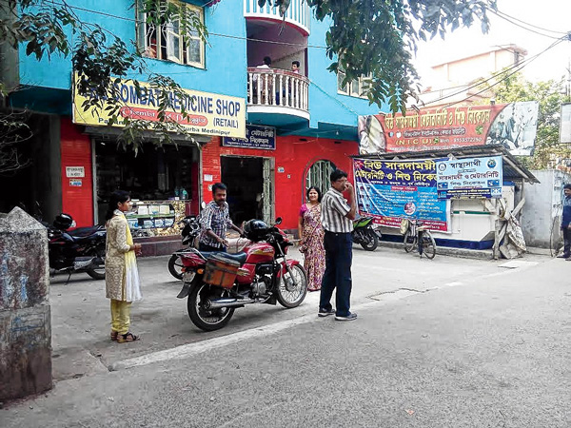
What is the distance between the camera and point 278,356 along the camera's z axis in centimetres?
418

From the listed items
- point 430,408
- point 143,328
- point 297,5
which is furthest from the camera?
point 297,5

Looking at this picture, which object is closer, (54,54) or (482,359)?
(482,359)

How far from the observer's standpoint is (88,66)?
536 cm

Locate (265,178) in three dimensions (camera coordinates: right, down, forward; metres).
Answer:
(-0.59, -1.08, 13.98)

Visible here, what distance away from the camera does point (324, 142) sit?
614 inches

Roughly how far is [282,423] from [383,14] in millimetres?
3697

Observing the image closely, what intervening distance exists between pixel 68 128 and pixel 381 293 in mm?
7244

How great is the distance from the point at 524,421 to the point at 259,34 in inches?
527

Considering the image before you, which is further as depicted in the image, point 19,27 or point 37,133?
point 37,133

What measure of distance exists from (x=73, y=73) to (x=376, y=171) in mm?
8113

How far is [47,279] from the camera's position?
353cm

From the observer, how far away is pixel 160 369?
3.91 m

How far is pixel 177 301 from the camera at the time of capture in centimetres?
655

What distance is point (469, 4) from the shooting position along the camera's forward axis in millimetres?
4133

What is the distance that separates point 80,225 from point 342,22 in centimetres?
755

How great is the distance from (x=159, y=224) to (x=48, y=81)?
4122mm

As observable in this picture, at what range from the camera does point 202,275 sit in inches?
192

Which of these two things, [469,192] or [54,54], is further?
[469,192]

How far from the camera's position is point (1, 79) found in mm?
4934

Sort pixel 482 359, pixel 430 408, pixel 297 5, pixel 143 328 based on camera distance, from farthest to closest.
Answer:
pixel 297 5 > pixel 143 328 > pixel 482 359 > pixel 430 408

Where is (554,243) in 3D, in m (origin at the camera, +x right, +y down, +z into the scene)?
(6.87, 0.74, 11.82)

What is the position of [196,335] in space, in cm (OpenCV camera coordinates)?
(-96, 131, 498)
